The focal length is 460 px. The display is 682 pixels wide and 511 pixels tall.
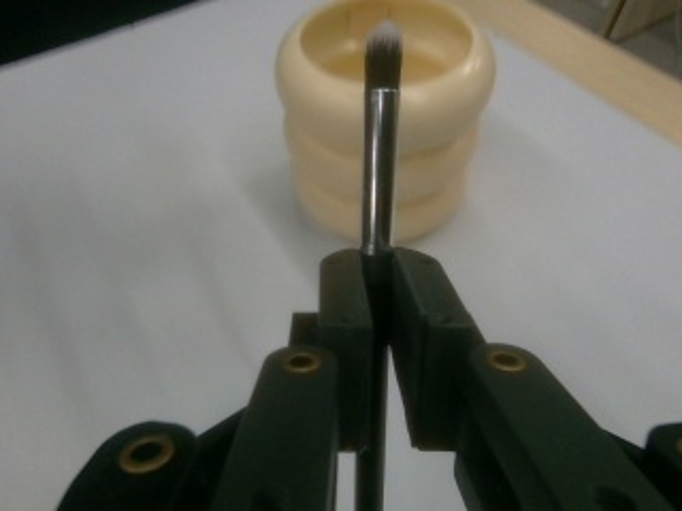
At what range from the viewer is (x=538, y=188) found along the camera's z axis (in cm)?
28.5

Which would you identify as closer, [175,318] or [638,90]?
[175,318]

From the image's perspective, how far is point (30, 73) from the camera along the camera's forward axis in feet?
1.205

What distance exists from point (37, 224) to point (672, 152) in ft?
1.320

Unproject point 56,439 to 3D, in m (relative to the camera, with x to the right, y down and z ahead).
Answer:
(-0.129, 0.083, 0.204)

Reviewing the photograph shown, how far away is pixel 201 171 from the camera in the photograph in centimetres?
29.9

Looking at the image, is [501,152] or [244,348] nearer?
[244,348]

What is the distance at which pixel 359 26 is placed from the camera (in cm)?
23.9

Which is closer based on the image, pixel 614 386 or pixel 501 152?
pixel 614 386

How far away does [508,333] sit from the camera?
231mm

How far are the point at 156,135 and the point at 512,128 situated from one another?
0.246 m

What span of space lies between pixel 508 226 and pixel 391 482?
0.154 metres

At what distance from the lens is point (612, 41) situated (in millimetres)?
1570

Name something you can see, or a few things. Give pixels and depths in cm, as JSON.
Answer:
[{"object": "brush", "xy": [378, 160], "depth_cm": 8.4}, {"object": "holder", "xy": [446, 160], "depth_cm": 21.8}]

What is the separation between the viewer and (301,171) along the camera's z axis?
0.243 metres

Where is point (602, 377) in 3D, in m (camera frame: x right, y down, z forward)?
(0.122, 0.057, 0.217)

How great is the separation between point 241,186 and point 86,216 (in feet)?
0.317

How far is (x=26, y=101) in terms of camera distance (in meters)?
0.346
